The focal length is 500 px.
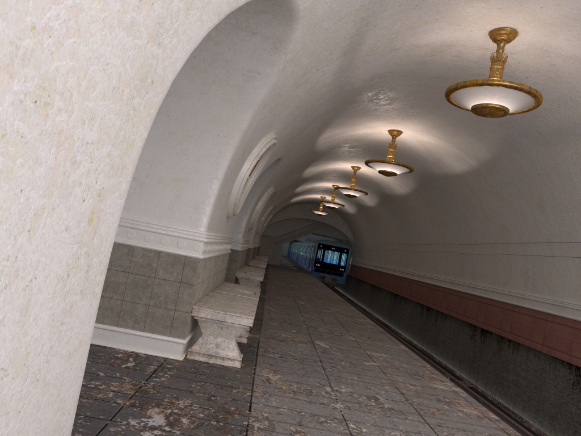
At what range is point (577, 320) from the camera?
7.85 m

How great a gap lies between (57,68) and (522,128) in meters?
7.72

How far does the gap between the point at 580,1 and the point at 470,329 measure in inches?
347

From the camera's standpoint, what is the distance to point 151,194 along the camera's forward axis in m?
4.84

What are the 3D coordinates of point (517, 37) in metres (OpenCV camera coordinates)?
(2.53, -2.01, 5.60)

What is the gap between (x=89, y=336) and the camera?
204 centimetres

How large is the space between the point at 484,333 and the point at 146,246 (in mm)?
8889

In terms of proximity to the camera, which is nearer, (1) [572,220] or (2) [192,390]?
(2) [192,390]

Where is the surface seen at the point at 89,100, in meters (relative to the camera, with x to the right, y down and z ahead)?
(-0.60, -0.35, 1.50)

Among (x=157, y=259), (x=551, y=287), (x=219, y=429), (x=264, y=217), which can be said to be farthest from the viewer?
(x=264, y=217)

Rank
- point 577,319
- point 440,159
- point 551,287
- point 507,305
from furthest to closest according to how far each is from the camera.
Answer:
point 440,159
point 507,305
point 551,287
point 577,319

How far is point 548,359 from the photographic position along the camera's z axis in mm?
8622

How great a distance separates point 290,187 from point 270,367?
492 inches

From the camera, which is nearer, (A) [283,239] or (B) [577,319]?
(B) [577,319]

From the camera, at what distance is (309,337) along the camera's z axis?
24.2 feet

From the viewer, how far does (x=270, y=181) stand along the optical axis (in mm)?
11009

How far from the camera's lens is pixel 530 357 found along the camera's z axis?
9.19 meters

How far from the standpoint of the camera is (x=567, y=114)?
6648 millimetres

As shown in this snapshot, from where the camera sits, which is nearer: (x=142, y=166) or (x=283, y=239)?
(x=142, y=166)

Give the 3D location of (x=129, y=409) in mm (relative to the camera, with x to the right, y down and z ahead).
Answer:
(-1059, 1253, 3301)

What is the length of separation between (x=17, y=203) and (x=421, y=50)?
5.72 m

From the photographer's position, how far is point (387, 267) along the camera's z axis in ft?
68.3

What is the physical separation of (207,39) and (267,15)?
662 mm
